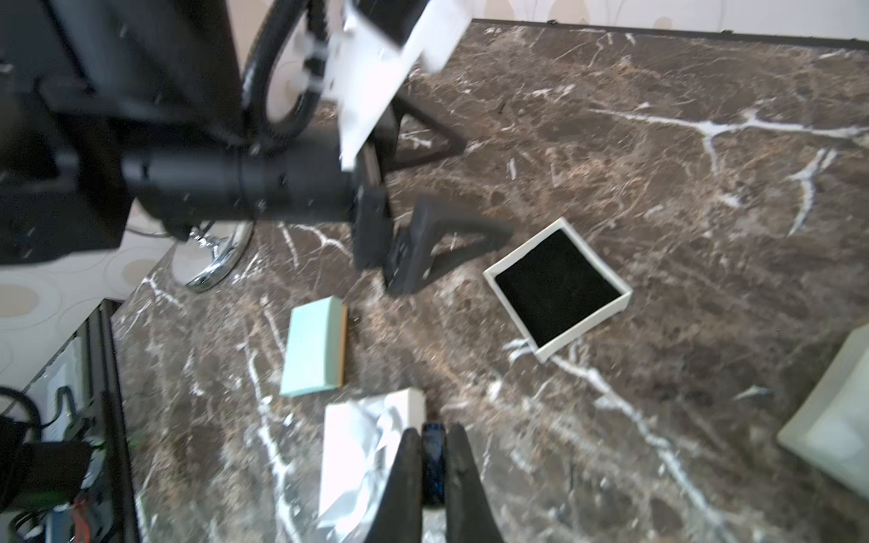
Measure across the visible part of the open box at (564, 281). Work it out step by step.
Actual size ≈ 7.4 cm
Opposite edges: (510, 317), (600, 258)
Size in the image = √((600 - 510)² + (317 - 258)²) = 108 px
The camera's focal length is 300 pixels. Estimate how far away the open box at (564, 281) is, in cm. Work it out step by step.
Distance = focal length · actual size / size in the image = 300 · 7.4 / 108 = 20.6 cm
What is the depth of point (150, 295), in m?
0.500
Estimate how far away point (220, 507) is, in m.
0.289
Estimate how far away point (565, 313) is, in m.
0.216
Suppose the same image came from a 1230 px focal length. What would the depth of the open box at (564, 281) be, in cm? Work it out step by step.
Distance = focal length · actual size / size in the image = 1230 · 7.4 / 108 = 84.3 cm
